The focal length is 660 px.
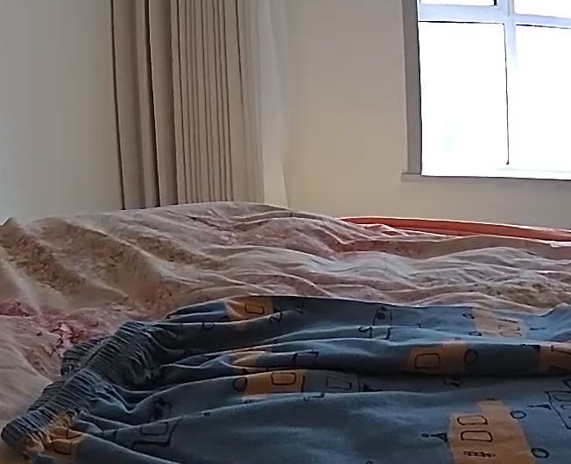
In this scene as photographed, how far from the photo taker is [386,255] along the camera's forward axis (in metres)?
0.807

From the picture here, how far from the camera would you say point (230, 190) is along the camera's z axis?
9.575ft

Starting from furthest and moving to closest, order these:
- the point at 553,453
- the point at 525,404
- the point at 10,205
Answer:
1. the point at 10,205
2. the point at 525,404
3. the point at 553,453

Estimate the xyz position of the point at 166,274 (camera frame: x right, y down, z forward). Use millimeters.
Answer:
(-114, 40, 619)

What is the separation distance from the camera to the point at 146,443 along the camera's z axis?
1.035 feet

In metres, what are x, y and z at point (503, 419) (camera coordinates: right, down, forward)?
(0.117, 0.098, 0.324)

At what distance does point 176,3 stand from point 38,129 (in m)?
0.959

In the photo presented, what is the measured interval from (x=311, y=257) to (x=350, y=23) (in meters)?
2.407

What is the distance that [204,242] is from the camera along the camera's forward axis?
0.786 meters

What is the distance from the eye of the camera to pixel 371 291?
24.83 inches

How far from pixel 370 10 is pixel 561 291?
2.550 metres

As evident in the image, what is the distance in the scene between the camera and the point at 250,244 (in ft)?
2.558

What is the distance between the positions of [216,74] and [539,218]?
1.609 metres

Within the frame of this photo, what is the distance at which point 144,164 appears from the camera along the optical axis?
2996 millimetres

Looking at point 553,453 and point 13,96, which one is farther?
point 13,96

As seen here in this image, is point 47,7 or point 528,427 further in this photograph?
point 47,7

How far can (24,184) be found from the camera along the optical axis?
2.232 metres

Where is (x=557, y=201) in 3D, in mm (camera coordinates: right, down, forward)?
(1263, -176, 2862)

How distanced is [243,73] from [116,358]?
8.410ft

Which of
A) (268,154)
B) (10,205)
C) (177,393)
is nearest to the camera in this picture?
(177,393)

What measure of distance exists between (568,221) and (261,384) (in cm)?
282.0

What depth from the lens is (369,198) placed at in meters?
2.983

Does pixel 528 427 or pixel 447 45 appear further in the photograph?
pixel 447 45
